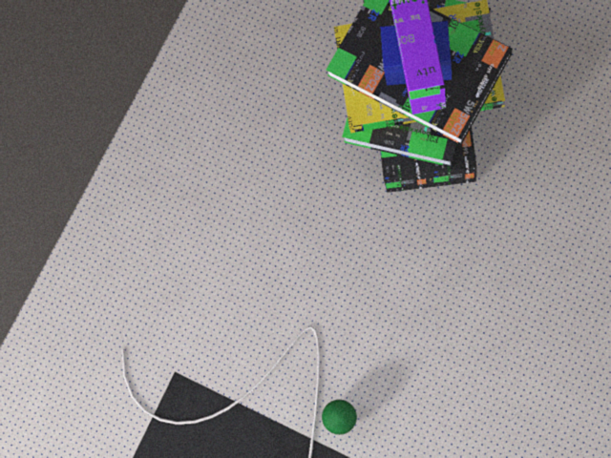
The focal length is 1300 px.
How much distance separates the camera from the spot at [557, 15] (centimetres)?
166 cm.

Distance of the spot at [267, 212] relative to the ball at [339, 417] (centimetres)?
28 cm.

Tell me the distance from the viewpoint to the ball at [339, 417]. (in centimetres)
156 cm.

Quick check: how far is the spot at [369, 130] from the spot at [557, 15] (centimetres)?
31 cm.

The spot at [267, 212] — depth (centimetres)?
166 cm.

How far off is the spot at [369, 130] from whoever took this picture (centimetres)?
155 cm.

